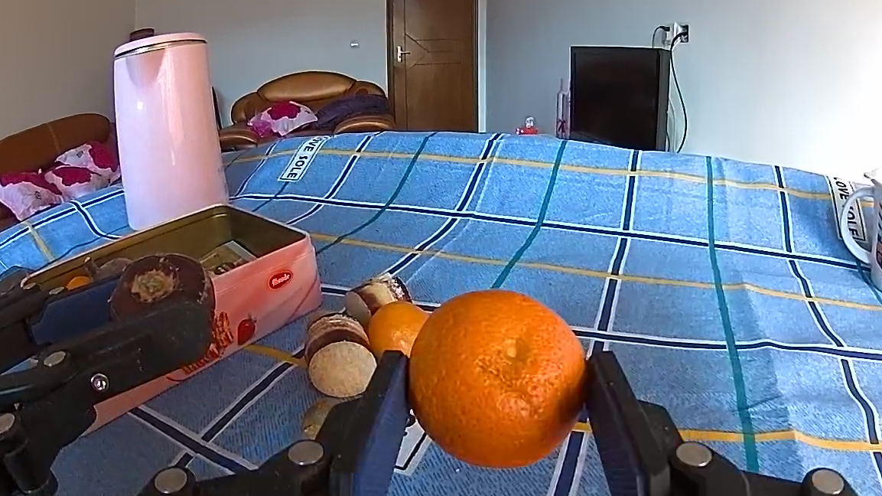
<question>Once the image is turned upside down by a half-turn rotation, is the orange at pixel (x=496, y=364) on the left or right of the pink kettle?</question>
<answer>left</answer>
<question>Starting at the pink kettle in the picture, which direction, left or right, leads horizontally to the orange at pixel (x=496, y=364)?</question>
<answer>right</answer>
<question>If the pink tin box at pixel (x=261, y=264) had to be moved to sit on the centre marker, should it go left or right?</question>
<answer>right</answer>
